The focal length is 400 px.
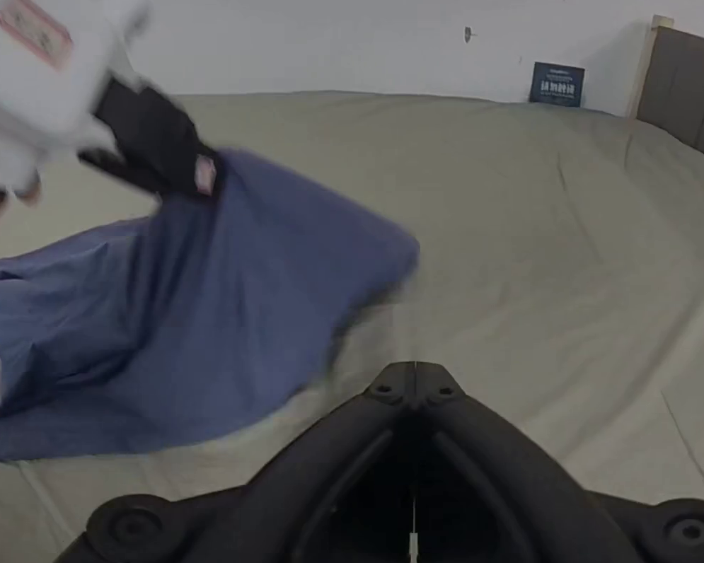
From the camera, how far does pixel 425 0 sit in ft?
2.899

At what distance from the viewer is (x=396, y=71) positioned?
1024 millimetres

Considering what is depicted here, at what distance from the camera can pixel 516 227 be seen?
511 mm

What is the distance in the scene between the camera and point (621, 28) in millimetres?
854

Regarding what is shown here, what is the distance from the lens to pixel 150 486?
0.879ft

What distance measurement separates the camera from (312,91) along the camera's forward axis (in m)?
0.993

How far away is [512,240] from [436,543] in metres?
0.456

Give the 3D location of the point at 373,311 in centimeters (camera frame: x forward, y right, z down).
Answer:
(41.0, 2.1, 3.1)

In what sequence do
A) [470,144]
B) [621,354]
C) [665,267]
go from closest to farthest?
1. [621,354]
2. [665,267]
3. [470,144]

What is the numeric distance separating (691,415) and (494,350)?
21.0cm

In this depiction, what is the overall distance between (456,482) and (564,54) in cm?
126.0

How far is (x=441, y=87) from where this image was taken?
104.6 cm

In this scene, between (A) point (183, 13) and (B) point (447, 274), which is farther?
(A) point (183, 13)

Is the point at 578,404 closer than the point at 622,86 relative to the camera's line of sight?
Yes

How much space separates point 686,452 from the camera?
0.837ft

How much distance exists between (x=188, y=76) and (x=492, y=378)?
46.44 inches

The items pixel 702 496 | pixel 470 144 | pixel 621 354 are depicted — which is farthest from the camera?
pixel 470 144

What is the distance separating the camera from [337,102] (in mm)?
911

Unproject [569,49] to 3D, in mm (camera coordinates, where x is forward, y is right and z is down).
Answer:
(926, 637, -674)

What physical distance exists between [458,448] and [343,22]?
1.135 m

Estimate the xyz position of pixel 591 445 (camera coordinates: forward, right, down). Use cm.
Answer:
(28.3, 18.9, 14.8)

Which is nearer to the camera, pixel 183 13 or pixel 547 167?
pixel 547 167

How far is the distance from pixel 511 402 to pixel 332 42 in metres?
1.027
